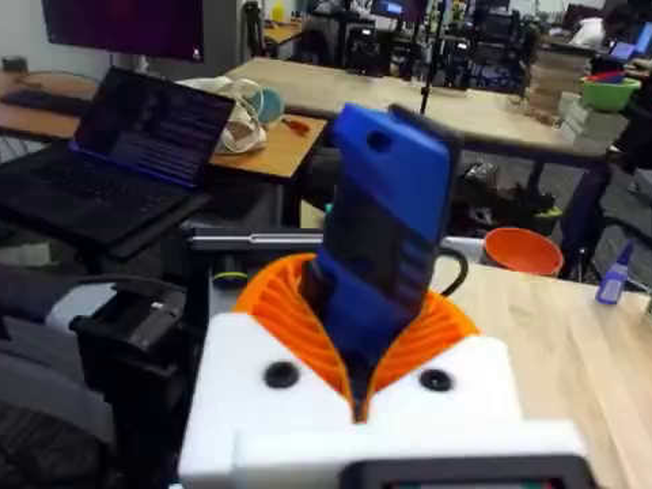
**Is pixel [606, 356] less than 6ft from the camera?
(1) Yes
(2) No**
1

**Is pixel [489, 167] less than 20ft from the camera?
(1) Yes
(2) No**
1

**Is pixel [580, 190] less than 5ft from the camera?
(1) No
(2) Yes**
1

**Is pixel [303, 34] less than 18ft from the camera?
(1) No
(2) Yes**
2

**Is pixel [198, 192] less than 2ft from the camera?
(1) Yes
(2) No**
2

